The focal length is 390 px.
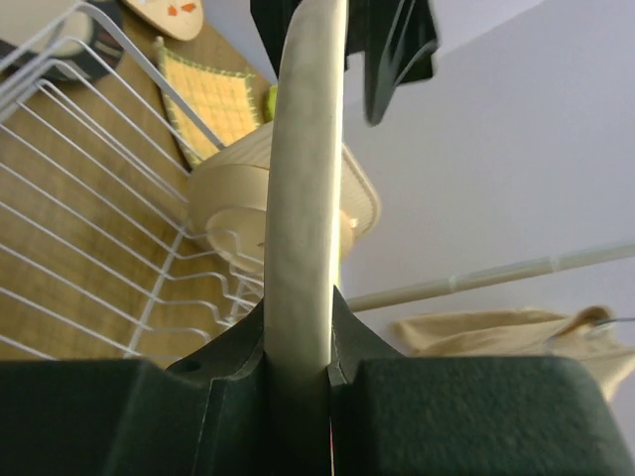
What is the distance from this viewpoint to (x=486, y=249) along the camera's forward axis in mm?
692

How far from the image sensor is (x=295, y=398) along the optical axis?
0.079m

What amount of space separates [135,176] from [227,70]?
1.091 ft

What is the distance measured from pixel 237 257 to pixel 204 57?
376 millimetres

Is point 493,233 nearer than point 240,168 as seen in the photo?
No

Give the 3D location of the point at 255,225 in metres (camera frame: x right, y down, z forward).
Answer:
(-0.069, -0.015, 0.416)

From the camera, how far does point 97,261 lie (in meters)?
0.374

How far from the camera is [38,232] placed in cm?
34.0

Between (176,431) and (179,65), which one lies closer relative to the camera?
(176,431)

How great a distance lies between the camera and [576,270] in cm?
60.7

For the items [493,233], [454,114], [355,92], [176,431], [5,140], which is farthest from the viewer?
[355,92]

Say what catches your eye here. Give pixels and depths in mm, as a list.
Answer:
- woven mat (223, 104): 640 mm

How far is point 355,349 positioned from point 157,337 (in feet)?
1.252

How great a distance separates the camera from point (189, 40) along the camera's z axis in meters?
0.578

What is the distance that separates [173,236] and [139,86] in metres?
0.202

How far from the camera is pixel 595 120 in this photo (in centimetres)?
66.3

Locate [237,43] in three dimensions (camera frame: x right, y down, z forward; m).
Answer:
(-0.162, -0.388, 0.761)

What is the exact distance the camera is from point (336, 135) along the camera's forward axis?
0.275ft
